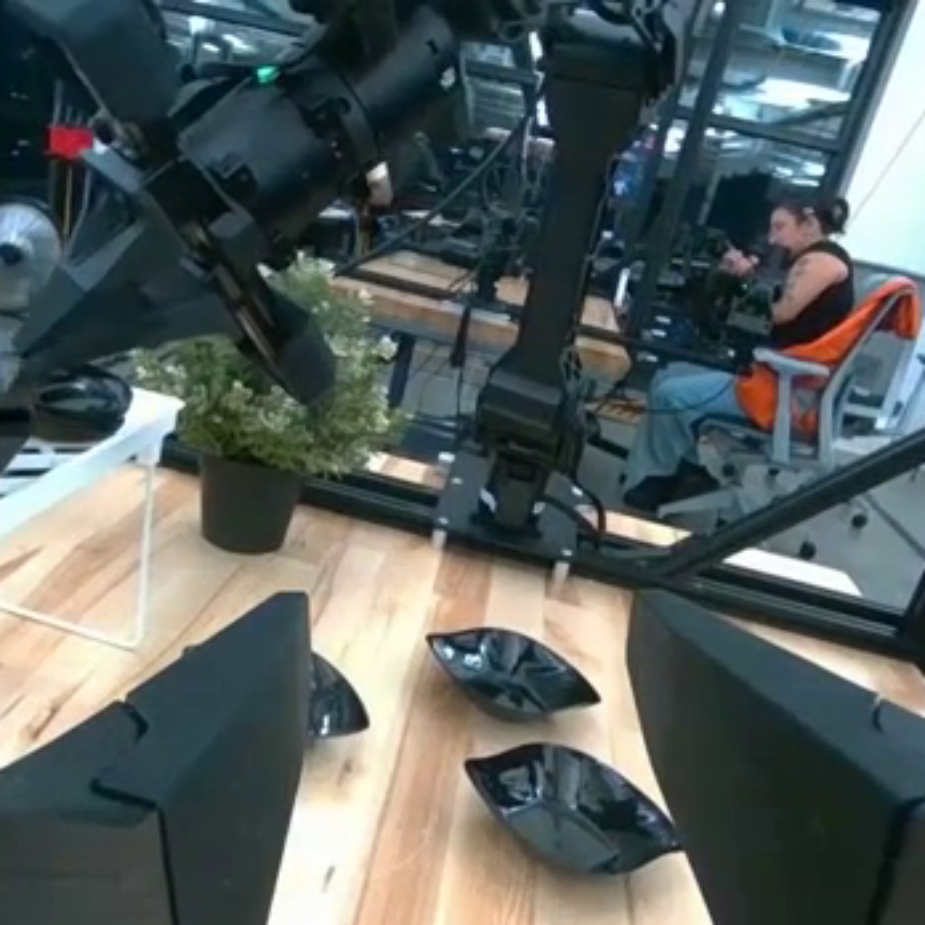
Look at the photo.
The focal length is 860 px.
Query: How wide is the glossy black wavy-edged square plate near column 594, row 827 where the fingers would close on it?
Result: Approximately 8.7 cm
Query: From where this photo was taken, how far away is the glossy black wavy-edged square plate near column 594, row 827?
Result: Approximately 42.3 cm
